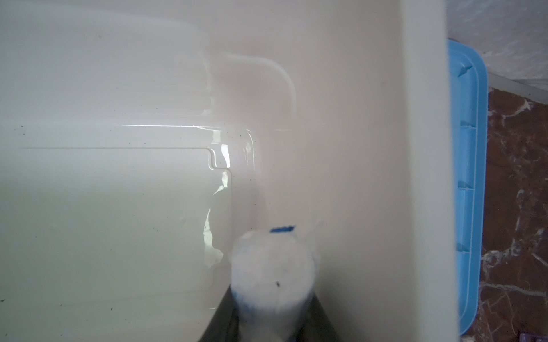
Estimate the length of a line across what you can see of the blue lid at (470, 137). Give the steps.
Real size ~ 32.2 cm
Edge pixels: (467, 46), (477, 308)
Size in the image = sqrt((477 - 467)**2 + (308 - 46)**2) = 262 px
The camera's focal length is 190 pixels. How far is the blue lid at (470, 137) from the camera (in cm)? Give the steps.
Distance = focal length * real size / size in the image = 190 * 32.2 / 262 = 23.4 cm
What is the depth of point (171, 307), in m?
0.191
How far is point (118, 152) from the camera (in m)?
0.183
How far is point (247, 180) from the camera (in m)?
0.204
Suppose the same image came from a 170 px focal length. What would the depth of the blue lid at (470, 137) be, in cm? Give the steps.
Distance = focal length * real size / size in the image = 170 * 32.2 / 262 = 20.9 cm
